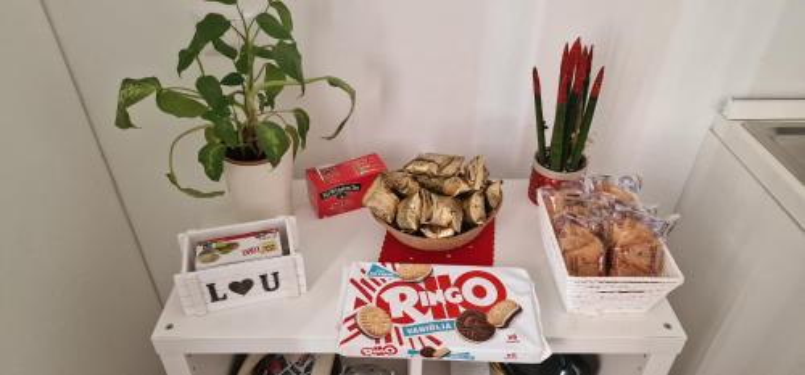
Which object, the red cardboard box or the cookie packet at pixel x=440, y=313, has more distance to the camera?
1: the cookie packet
2: the red cardboard box
Answer:
2: the red cardboard box
Report the point-to-point distance between the red cardboard box at pixel x=342, y=184 and the clear plastic bag of pastries at pixel x=636, y=243.
1: 48.1 cm
2: 73.6 cm
Answer:
1: 48.1 cm
what's the real distance the bowl of gold wrapped chocolates at pixel x=435, y=201 to the cookie packet at pixel x=440, y=313
1: 31.5 cm
2: 18.0 cm
Answer:
2: 18.0 cm
How far is point x=374, y=308 located from the white ceramic plant pot at pixel x=260, y=187?
1: 46.4 cm
2: 26.4 cm
3: 15.0 cm
Answer:
2: 26.4 cm
200 cm — is the bowl of gold wrapped chocolates closer than that to the camera?
1: No
2: Yes
Answer:
2: Yes
how far away is the clear plastic bag of pastries at pixel x=636, y=243 from the camera in this shot
1: 99.4 cm
2: 442.8 cm
3: 209.8 cm
Answer:
1: 99.4 cm
